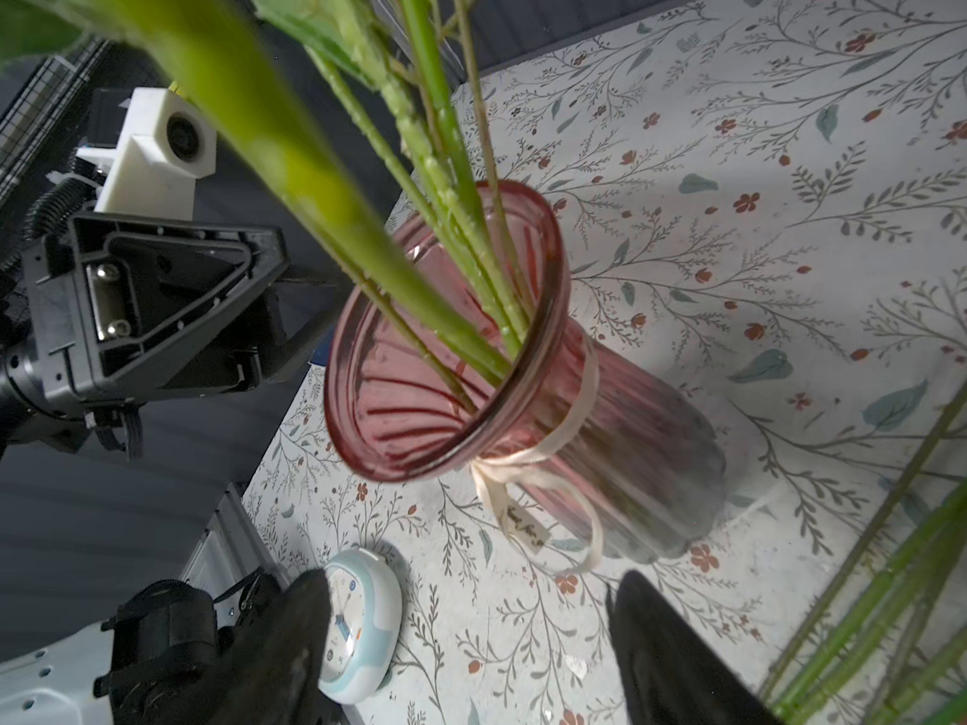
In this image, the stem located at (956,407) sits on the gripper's right.
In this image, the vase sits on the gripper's right.
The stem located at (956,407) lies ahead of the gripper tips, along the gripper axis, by eleven centimetres.
